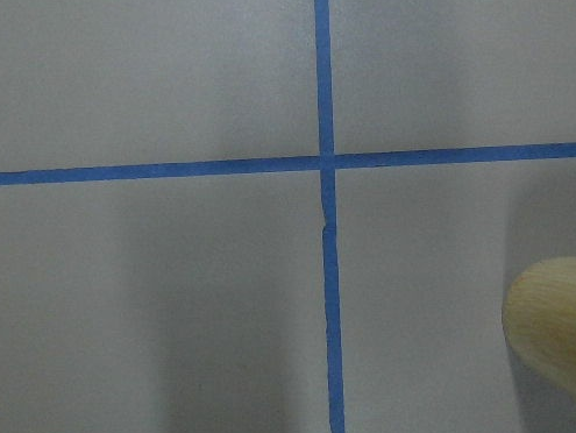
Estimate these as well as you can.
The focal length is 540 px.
Find the real distance, not the image one, between the spot at (187,385) and the spot at (324,241). Give it in centimeters. Digits only.
13.8
Find the real distance, not the image one, between the spot at (410,8) and the spot at (56,219). Give it in centimeters. Digits only.
29.3
Find the real distance, not the image one, between the spot at (21,177) and the spot at (532,158). Give it in centimeters. Digits only.
36.0
Tell me the distance from the viewpoint to the spot at (324,241). Give it in centimeters. Digits only.
37.2
